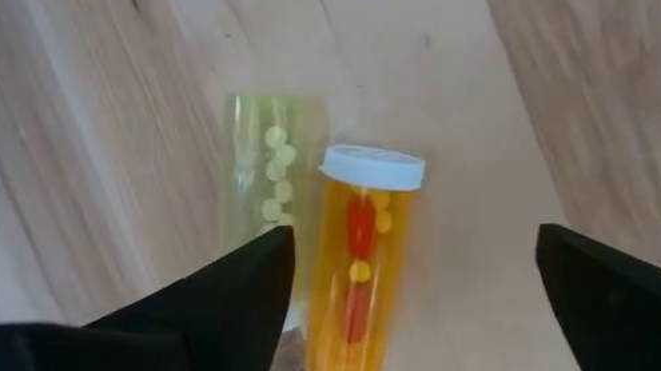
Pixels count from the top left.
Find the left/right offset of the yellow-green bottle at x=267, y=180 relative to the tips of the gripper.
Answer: left by 4.5 cm
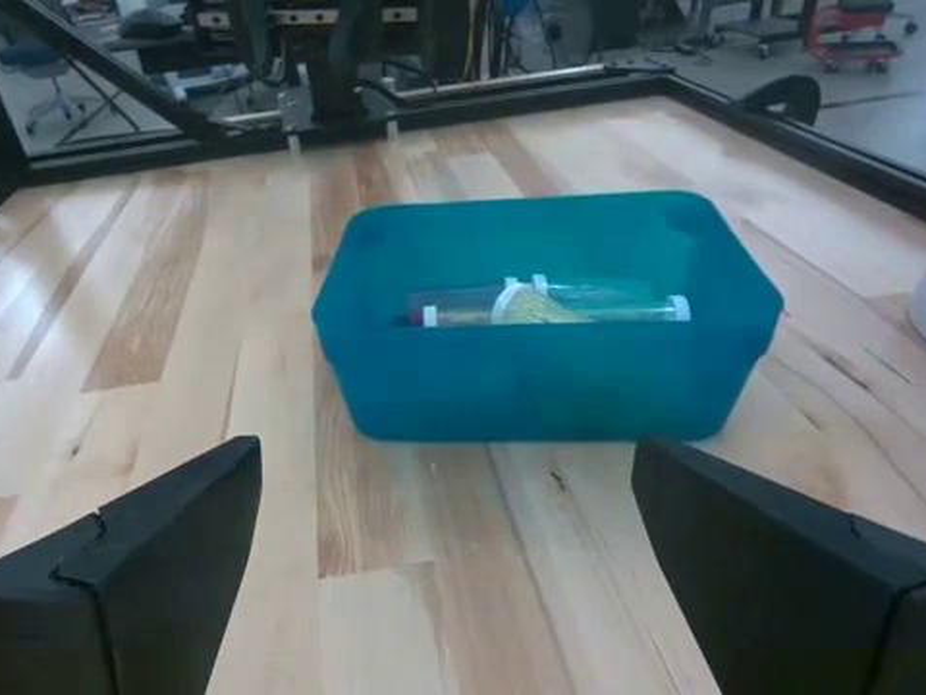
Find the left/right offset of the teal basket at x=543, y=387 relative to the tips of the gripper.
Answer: right by 5.3 cm
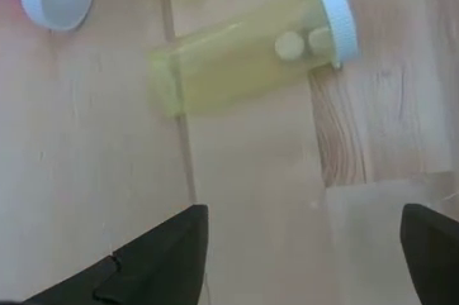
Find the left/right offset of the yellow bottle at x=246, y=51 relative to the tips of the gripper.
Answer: left by 1.7 cm
